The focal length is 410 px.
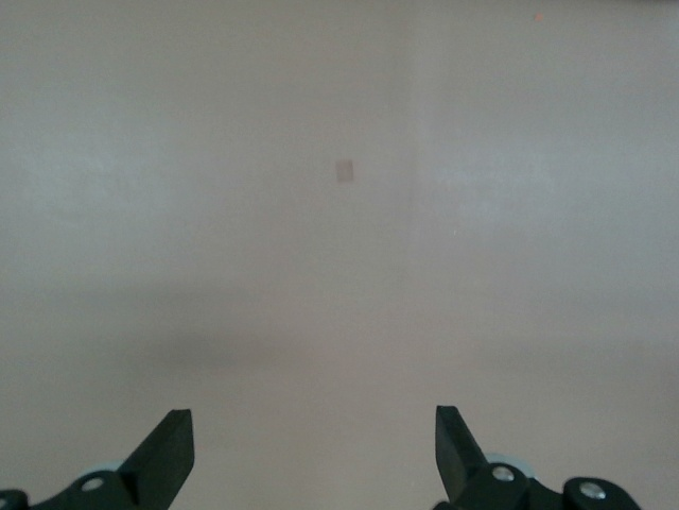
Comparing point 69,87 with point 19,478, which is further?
point 19,478

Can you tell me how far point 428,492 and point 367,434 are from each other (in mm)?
132

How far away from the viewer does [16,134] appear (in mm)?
560

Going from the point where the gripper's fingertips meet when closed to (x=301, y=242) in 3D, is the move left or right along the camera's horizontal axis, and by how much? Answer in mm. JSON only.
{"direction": "left", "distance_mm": 47}

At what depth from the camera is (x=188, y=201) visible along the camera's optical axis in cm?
57.3

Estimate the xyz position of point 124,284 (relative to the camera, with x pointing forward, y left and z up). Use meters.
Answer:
(0.581, 0.310, -0.035)

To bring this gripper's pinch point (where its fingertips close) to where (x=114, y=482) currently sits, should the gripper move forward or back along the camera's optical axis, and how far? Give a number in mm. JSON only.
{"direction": "back", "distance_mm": 59}

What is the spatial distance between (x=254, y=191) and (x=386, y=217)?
0.189 m

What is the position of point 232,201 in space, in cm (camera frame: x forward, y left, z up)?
(57.4, 15.3, 8.1)

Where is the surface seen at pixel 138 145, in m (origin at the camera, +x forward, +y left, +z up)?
(0.564, 0.282, 0.158)

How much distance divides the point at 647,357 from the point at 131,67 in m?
0.847

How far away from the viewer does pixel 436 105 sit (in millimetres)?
567

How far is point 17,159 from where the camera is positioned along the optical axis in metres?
0.563

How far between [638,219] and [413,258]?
1.082 ft

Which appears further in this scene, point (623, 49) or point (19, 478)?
point (19, 478)

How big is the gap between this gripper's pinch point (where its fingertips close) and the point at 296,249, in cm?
42.8

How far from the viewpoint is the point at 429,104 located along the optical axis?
567 millimetres

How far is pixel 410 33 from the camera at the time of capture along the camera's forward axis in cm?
55.8

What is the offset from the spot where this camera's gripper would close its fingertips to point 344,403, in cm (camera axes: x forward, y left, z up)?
(43.9, -1.2, -14.8)

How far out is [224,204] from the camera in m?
0.574

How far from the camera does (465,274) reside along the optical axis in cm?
58.9

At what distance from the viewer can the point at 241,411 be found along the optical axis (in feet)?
1.974

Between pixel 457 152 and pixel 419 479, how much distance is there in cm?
48.5

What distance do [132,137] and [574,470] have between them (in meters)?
0.809
